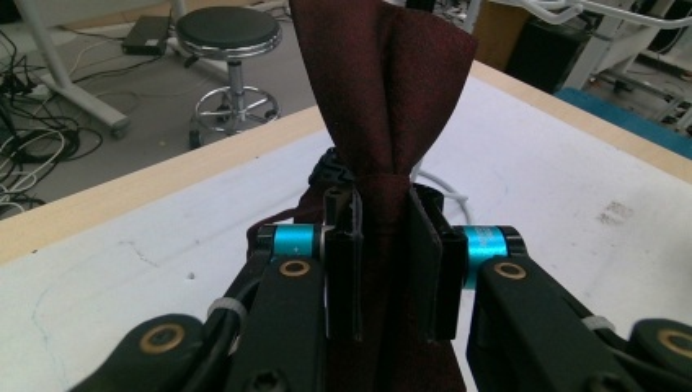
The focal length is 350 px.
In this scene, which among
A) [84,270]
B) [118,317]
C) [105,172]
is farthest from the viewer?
[105,172]

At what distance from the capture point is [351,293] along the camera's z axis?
0.075m

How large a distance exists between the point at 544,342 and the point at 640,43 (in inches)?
108.96

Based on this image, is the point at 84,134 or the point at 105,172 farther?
the point at 84,134

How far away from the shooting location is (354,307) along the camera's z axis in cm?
7.7

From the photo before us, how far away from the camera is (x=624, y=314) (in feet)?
0.940

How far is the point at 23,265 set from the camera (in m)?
0.253

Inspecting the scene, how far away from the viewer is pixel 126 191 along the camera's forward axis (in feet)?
1.112

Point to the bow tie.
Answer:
[384, 106]

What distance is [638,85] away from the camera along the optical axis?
220.2cm

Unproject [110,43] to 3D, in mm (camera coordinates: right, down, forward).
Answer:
(-1261, -815, 1885)

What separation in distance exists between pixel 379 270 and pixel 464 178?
12.93 inches

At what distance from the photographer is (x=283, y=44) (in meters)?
2.145

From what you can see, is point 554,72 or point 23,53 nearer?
point 23,53

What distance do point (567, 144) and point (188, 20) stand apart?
3.521 ft

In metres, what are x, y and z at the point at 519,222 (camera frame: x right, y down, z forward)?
(0.173, 0.028, 0.348)

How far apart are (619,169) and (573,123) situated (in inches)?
5.07

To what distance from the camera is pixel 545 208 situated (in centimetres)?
36.9
